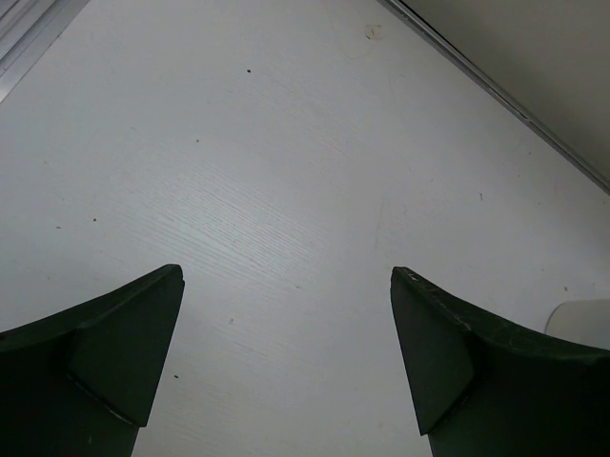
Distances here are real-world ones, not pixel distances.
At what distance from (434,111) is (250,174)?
288 mm

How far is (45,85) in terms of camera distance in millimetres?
324

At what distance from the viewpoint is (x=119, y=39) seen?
35.7cm

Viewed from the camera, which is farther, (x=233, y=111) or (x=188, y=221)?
(x=233, y=111)

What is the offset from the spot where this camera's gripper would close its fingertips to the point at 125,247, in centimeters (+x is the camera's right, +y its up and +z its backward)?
(-14.5, 0.4, -17.6)

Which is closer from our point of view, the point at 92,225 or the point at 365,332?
the point at 92,225

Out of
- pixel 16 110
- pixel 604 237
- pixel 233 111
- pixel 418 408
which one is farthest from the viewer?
pixel 604 237

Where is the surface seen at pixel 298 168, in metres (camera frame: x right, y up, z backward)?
(0.001, 0.070, -0.409)

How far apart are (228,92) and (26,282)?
254 mm

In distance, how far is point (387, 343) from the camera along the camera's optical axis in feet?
1.363

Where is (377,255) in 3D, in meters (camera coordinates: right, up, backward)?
(0.092, -0.027, -0.431)

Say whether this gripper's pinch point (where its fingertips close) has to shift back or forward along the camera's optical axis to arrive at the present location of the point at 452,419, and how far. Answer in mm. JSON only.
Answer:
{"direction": "back", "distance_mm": 60}

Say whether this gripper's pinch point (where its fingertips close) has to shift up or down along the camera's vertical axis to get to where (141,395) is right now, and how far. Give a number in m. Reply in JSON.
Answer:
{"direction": "down", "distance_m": 0.033}

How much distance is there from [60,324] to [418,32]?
59.2 centimetres

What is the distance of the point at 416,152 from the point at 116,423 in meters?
0.461

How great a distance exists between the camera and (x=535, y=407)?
5.8 centimetres

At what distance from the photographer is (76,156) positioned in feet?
1.060

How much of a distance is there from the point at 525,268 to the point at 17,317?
0.594 meters

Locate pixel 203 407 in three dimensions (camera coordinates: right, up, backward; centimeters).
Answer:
(-8.3, -15.5, -32.8)

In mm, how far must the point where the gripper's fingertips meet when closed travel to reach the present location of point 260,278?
225

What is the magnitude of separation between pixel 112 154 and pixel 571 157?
71.3cm

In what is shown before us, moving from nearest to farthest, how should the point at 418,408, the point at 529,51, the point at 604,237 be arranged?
1. the point at 418,408
2. the point at 529,51
3. the point at 604,237

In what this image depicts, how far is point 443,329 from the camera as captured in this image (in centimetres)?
9.3

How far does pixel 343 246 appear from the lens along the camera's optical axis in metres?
0.414

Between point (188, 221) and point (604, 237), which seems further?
point (604, 237)

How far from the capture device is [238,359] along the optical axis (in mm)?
348

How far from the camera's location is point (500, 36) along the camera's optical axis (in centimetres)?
53.5
